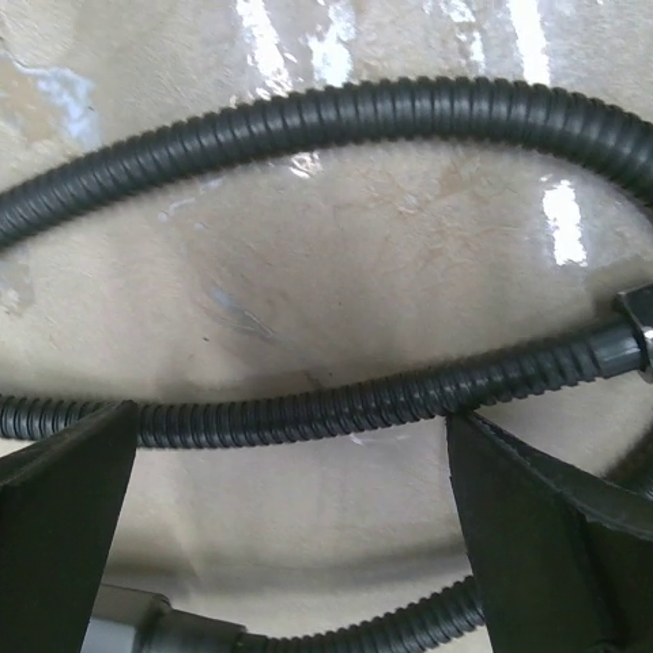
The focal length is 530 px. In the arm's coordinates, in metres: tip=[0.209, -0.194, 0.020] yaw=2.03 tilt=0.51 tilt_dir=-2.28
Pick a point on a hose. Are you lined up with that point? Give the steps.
Hose: pixel (574, 128)
Going straight down, the gripper lands at: (289, 418)
Offset right in the picture ~ 0.061 m
Offset up in the picture ~ 0.077 m
Picture right, in the arm's axes = (cos(yaw), sin(yaw)) = (cos(2.03), sin(2.03)) = (-0.443, 0.896)
Picture up, in the arm's axes = (-sin(yaw), cos(yaw)) = (-0.896, -0.443)
Move = offset right * picture right + offset up * picture up = 0.061 * (-0.443, 0.896) + 0.077 * (-0.896, -0.443) = (-0.096, 0.021) m
Goal = tip + move = (0.209, -0.194) + (-0.096, 0.021) = (0.113, -0.173) m
Length of the move = sqrt((-0.096)**2 + 0.021**2) = 0.098 m
Lined up (within 0.02 m)? 0.098 >= 0.02, so no
